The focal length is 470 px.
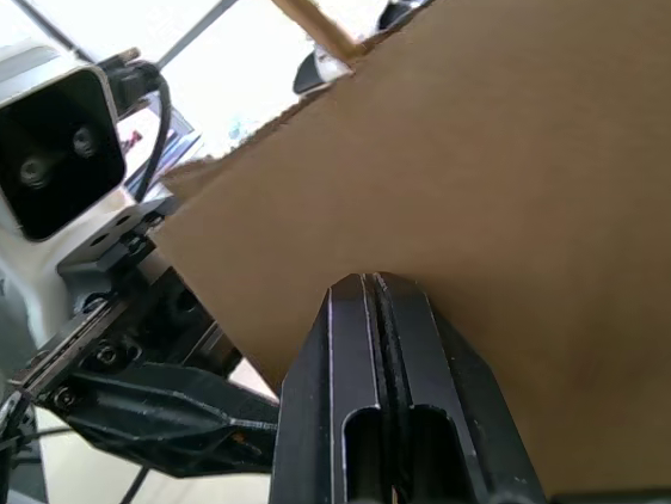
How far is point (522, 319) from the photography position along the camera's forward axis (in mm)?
90

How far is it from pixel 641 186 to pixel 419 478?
0.065m

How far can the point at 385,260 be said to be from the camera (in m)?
0.094

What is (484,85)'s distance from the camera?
0.286 feet

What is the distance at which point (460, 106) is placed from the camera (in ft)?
0.293

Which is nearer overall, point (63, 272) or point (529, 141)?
point (529, 141)

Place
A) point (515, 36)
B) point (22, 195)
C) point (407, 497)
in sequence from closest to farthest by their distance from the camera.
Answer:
point (407, 497) < point (515, 36) < point (22, 195)

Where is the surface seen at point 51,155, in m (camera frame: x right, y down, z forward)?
(-0.075, -0.025, 0.123)

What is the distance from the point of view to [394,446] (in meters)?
0.063

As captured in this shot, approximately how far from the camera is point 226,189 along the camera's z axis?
103 mm

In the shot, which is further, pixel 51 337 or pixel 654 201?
pixel 51 337

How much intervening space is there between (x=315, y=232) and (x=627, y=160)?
0.059 meters

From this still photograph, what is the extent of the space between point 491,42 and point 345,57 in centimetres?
2.7

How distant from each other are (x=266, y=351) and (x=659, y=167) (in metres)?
0.084

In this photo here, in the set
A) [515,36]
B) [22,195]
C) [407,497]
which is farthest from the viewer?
[22,195]

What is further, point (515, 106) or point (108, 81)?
point (108, 81)

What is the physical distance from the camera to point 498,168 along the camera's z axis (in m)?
0.090

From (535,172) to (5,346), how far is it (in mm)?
207

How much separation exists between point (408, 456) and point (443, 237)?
4.3 centimetres

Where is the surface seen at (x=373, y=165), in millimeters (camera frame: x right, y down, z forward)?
(7, -17, 94)

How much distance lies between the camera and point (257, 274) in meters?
0.101

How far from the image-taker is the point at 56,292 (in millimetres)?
138

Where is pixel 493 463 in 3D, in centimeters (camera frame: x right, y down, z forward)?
(1.9, 2.5, 5.6)
